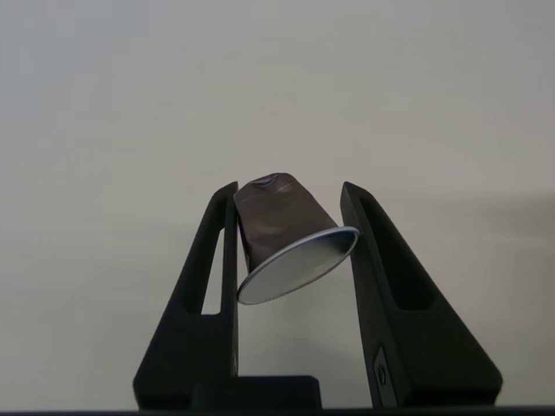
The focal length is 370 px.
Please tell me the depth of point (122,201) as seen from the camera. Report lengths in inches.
8.1 inches
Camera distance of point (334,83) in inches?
7.8 inches
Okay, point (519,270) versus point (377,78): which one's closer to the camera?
point (519,270)
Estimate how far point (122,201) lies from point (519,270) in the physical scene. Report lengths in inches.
7.7 inches
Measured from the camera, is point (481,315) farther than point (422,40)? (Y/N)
N
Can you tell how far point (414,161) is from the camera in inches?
7.0 inches
